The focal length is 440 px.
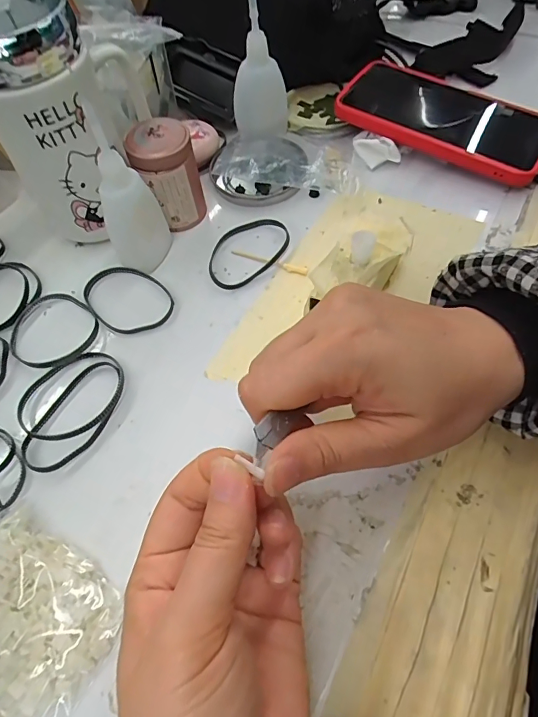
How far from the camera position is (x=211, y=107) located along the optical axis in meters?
0.407

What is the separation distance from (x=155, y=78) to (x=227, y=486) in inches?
13.62

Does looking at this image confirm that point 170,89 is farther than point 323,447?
Yes

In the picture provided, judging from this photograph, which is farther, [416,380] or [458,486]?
[458,486]

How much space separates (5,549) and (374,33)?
19.69 inches

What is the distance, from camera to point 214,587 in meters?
0.138

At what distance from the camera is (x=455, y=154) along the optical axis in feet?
1.102

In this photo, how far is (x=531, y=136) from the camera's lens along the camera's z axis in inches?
13.89

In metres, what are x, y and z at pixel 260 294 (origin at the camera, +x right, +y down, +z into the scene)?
(-0.006, -0.044, 0.303)

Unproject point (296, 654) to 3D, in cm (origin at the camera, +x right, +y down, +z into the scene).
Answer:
(1.0, 11.1, 16.4)

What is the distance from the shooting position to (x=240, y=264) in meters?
0.317

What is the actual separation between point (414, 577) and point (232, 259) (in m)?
0.230

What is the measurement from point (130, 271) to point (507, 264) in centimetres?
24.1

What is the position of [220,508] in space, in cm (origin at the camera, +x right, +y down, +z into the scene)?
(-1.7, 5.2, 15.2)

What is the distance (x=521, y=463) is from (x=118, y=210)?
0.920 ft

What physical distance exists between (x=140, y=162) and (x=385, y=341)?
0.717 feet

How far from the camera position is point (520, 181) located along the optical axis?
32.7cm

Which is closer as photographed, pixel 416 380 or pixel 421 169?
pixel 416 380

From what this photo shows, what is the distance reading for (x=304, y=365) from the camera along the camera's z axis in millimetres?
165

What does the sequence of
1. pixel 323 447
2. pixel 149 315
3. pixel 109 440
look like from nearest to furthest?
1. pixel 323 447
2. pixel 109 440
3. pixel 149 315

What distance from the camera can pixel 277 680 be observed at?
0.155 metres

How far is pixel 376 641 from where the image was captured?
0.634 feet

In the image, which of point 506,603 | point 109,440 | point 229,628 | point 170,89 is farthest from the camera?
point 170,89
